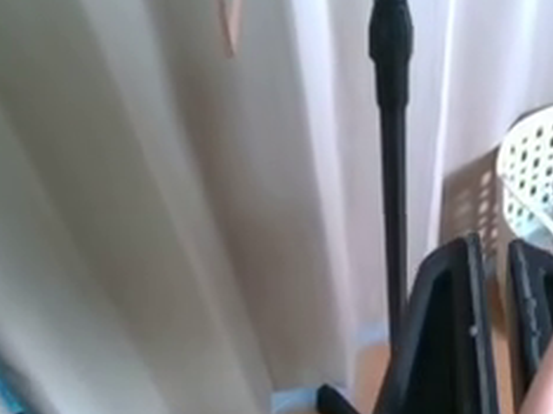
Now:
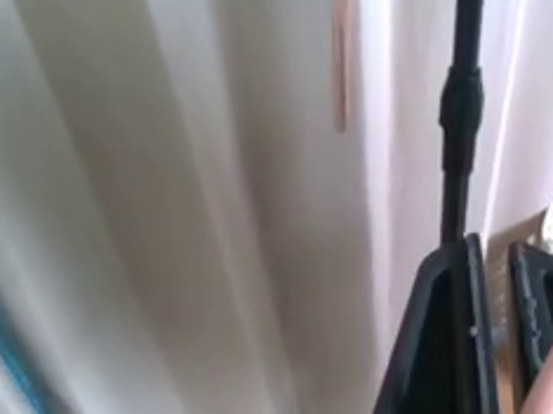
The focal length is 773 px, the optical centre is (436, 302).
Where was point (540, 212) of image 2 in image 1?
[493, 148]
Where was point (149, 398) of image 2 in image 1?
[107, 361]
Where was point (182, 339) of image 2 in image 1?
[135, 299]
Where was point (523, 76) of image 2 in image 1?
[465, 8]
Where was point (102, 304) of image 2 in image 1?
[46, 268]
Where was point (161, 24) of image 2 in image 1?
out of view
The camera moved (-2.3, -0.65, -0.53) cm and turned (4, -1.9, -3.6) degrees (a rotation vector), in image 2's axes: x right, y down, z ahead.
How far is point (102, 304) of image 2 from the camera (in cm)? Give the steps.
In image 1: (46, 268)
Lens distortion: small
Corrected for the turn = (46, 268) rotated by (-4, 1.9, 3.6) degrees = (79, 299)
Disparity in x = 79 - 102 = -23 px
Pixels from centre = 79 - 436 = -357 px
Depth = (focal length * move right - pixels from centre * move ahead) / disparity = (773 * (-2.3) - (-357) * (-0.53)) / (-23) = (-1777.9 - 189.21) / (-23) = -1967.11 / (-23) = 85.5 cm
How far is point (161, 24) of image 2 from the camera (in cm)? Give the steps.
In image 1: out of view, so can't triangulate
Estimated depth ≈ 68.7 cm
